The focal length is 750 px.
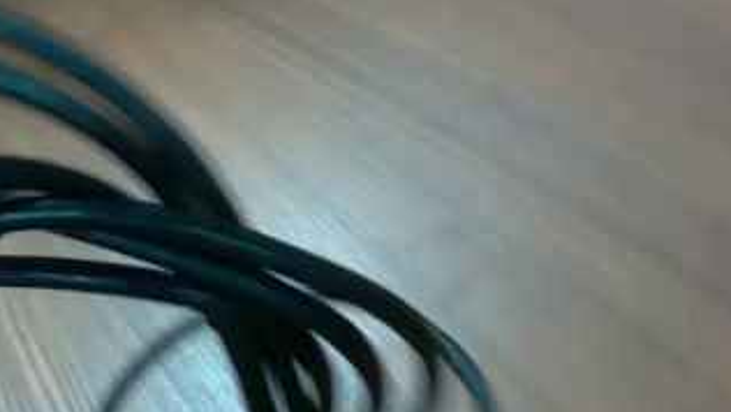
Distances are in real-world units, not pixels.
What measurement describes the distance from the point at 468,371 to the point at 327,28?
31.5 cm

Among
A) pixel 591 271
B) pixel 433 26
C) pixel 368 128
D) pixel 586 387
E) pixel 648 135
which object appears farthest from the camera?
pixel 433 26

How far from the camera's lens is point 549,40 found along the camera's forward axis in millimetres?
545

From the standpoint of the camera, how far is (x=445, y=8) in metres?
0.587

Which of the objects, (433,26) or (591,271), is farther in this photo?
(433,26)

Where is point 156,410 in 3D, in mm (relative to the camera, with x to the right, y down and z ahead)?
(-107, 105, 368)

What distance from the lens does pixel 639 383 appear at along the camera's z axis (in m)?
0.362

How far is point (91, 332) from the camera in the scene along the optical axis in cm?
40.5

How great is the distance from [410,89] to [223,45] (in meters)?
0.164

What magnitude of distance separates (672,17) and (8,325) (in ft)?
1.561

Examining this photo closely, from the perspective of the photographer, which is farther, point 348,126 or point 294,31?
point 294,31

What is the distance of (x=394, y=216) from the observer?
446 millimetres

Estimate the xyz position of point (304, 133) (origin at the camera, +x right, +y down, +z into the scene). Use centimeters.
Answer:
(-4.2, -4.9, 50.5)

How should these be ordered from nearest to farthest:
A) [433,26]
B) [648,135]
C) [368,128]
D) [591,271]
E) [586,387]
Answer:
[586,387]
[591,271]
[648,135]
[368,128]
[433,26]

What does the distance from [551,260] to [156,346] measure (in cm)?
21.5

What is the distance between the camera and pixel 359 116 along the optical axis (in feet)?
1.673

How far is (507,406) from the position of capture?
358 mm

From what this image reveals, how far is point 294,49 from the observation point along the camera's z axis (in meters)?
0.573

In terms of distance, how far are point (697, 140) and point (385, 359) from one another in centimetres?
22.7

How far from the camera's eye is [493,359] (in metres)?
0.375

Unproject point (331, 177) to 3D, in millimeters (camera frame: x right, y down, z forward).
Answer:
(-23, -18, 474)
